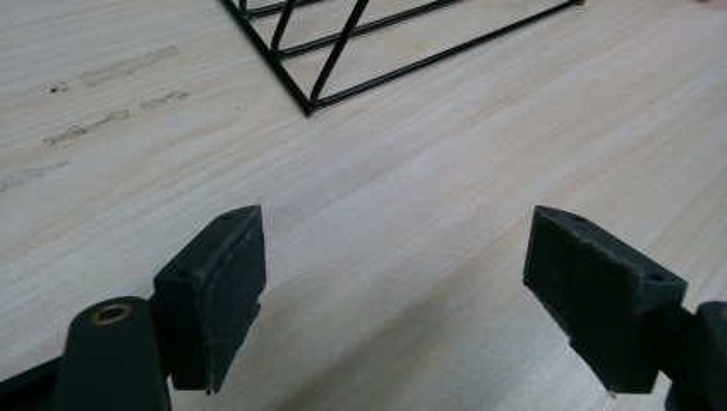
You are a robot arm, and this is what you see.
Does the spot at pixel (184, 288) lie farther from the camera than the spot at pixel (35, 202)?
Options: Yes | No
No

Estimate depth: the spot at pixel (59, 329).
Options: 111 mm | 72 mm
111 mm

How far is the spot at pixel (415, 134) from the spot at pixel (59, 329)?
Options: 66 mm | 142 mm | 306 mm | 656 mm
142 mm

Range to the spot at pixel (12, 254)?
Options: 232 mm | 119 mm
119 mm

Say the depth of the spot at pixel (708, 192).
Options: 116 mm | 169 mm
169 mm

